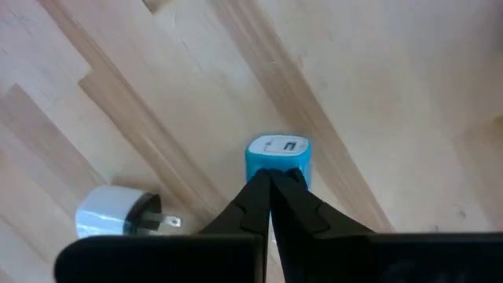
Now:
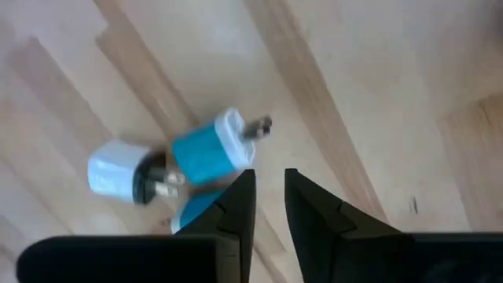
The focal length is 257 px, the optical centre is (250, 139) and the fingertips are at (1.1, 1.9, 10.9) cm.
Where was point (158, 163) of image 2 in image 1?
[153, 207]
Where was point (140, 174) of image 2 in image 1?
[131, 220]
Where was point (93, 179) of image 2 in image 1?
[81, 228]
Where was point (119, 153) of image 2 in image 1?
[109, 200]
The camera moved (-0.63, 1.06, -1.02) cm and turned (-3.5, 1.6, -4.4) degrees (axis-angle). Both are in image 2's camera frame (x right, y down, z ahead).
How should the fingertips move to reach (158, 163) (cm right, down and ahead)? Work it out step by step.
Same point in image 1: (153, 207)
Lens distortion: small
Without the rotation = (153, 207) rotated by (3.5, -1.6, 4.4) degrees = (142, 183)
Disparity in y = 183 - 163 = 20 px
Pixels from centre = 183 - 139 = 44 px
Depth = (focal length * move down - pixels from centre * move ahead) / disparity = (257 * 1.06 - 44 * (-1.02)) / 20 = (272.42 - (-44.88)) / 20 = 317.3 / 20 = 15.9 cm
Right of the camera = (x - centre x) * depth / focal length = (158 - 250) * 15.9 / 257 = -5.7 cm
Down from the camera = (y - centre y) * depth / focal length = (163 - 139) * 15.9 / 257 = 1.5 cm
Offset = (right, down, depth) - fingertips = (-5.7, 1.5, 15.9) - (1.1, 1.9, 10.9) = (-6.8, -0.4, 5.0) cm
Between the fingers? no
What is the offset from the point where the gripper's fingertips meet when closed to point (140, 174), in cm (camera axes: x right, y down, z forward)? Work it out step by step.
Same point in image 1: (131, 220)
Lens distortion: small
Without the rotation = (131, 220) rotated by (3.5, -1.6, 4.4) degrees = (119, 194)
Disparity in x = 119 - 140 = -21 px
Pixels from centre = 119 - 250 = -131 px
Depth = (focal length * move right - pixels from centre * move ahead) / disparity = (257 * (-0.63) - (-131) * (-1.02)) / (-21) = (-161.91 - 133.62) / (-21) = -295.53 / (-21) = 14.1 cm
Right of the camera = (x - centre x) * depth / focal length = (140 - 250) * 14.1 / 257 = -6.0 cm
Down from the camera = (y - centre y) * depth / focal length = (174 - 139) * 14.1 / 257 = 1.9 cm
Offset = (right, down, depth) - fingertips = (-6.0, 1.9, 14.1) - (1.1, 1.9, 10.9) = (-7.1, 0.0, 3.2) cm
Between the fingers? no
